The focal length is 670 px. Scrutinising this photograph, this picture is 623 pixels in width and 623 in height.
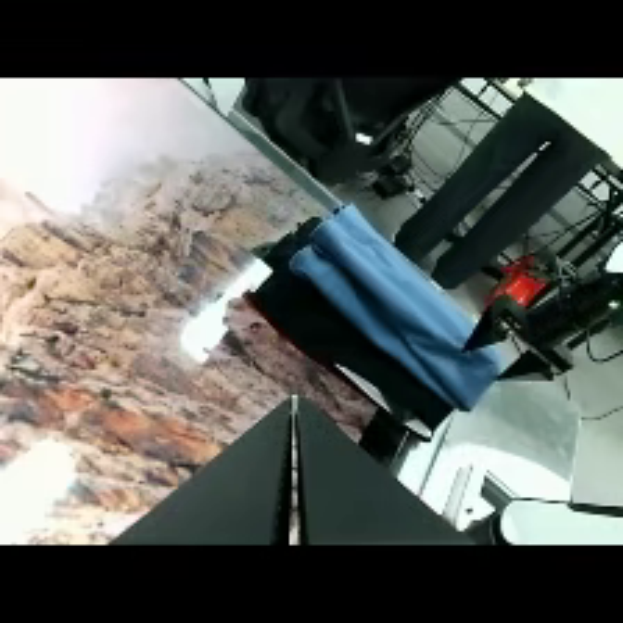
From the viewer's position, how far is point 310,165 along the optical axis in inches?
86.92

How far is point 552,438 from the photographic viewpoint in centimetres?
119.3

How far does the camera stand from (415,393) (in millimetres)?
1000

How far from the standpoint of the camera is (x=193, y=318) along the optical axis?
2.976 ft

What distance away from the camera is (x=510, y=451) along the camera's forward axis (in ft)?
3.624

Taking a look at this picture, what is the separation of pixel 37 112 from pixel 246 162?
14.52 inches

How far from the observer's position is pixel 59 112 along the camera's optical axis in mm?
1030

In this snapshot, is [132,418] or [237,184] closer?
[132,418]

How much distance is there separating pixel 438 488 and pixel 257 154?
2.256 feet

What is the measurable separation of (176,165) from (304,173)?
0.293 meters

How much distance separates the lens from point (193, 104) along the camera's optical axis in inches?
49.09

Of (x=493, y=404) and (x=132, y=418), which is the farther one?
(x=493, y=404)

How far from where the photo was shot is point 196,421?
2.630 feet

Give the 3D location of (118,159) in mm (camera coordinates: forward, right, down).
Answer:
(1033, -266, -251)

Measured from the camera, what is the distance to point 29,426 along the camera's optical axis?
68.8 centimetres

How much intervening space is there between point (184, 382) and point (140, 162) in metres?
0.413

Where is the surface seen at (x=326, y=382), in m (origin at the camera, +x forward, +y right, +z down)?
(0.969, 0.053, 0.087)

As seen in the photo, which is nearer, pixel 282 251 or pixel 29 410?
pixel 29 410

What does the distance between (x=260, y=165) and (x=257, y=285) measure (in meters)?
0.317

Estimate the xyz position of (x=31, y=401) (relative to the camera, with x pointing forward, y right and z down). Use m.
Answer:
(0.710, -0.275, 0.085)

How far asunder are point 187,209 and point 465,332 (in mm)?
465
